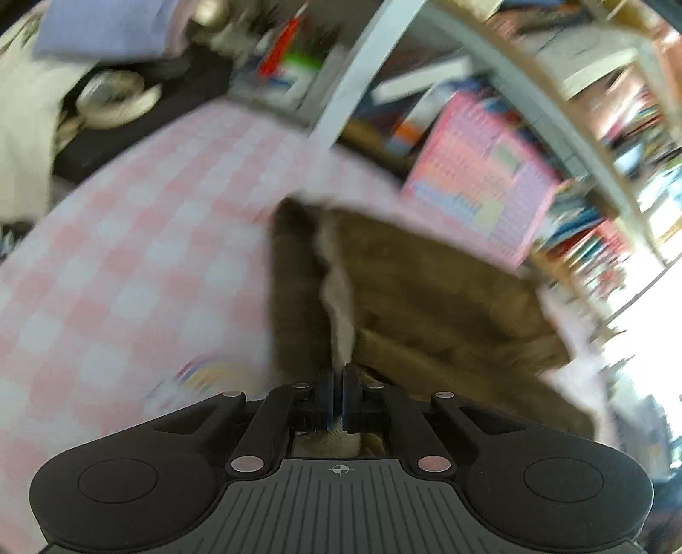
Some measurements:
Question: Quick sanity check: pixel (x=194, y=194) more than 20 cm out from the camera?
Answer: Yes.

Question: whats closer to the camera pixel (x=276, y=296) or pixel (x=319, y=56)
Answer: Pixel (x=276, y=296).

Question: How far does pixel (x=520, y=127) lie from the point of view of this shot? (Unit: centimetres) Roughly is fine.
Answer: 49 cm.

